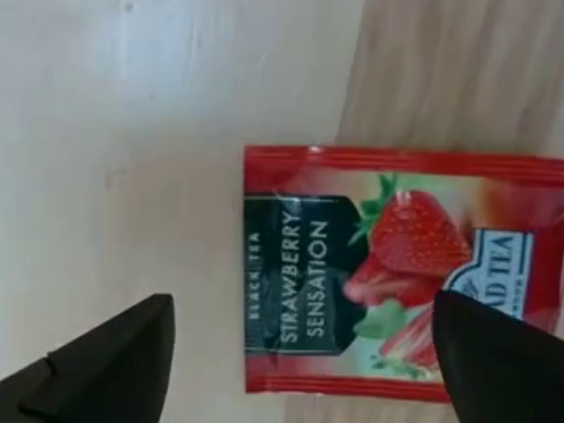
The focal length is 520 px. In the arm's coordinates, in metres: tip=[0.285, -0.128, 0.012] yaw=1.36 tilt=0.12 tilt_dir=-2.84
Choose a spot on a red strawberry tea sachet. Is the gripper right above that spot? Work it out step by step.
Red strawberry tea sachet: pixel (415, 270)
Where the gripper would land: (304, 284)
Offset right in the image ≈ 0.027 m
Offset up in the image ≈ 0.005 m
Image right, in the arm's axes = (cos(yaw), sin(yaw)) = (cos(1.36), sin(1.36)) = (0.209, 0.978)
Image up, in the arm's axes = (-sin(yaw), cos(yaw)) = (-0.978, 0.209)
Move = offset right * image right + offset up * image up = 0.027 * (0.209, 0.978) + 0.005 * (-0.978, 0.209) = (0.001, 0.027) m
Goal = tip + move = (0.285, -0.128) + (0.001, 0.027) = (0.286, -0.101) m
Length of the move = sqrt(0.001^2 + 0.027^2) = 0.027 m
Lined up (within 0.02 m)? 0.027 >= 0.02, so no
